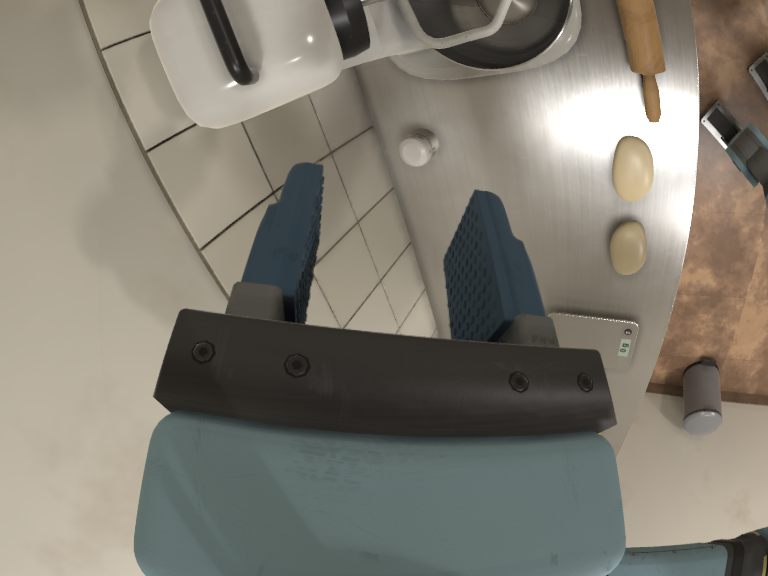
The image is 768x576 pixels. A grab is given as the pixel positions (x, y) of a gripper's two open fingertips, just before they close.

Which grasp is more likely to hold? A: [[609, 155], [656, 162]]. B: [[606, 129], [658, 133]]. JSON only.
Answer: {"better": "A", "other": "slips"}

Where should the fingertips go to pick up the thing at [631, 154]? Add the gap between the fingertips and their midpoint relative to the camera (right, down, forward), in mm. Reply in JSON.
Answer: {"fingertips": [[607, 166], [657, 169]], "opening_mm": 90, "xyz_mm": [416, -201, 488]}

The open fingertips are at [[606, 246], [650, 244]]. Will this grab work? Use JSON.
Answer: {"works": true}

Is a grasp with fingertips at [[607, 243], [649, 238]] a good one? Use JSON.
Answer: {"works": true}

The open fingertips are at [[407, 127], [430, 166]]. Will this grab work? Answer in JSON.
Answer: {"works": true}

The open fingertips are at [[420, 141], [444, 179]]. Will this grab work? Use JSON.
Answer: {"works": false, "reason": "finger_hits_object"}

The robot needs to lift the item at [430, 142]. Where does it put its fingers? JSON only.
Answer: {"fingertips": [[405, 130], [433, 162]]}

